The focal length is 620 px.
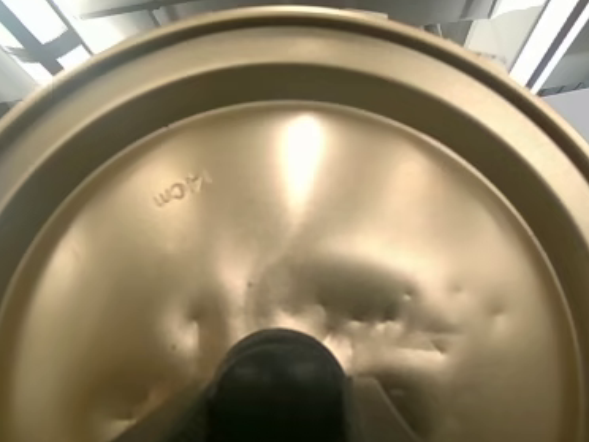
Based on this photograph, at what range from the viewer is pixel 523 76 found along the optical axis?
2.911 meters

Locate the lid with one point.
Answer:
(307, 175)

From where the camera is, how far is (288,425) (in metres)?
0.119

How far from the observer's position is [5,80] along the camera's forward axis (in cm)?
260.1

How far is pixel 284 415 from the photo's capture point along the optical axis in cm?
11.9
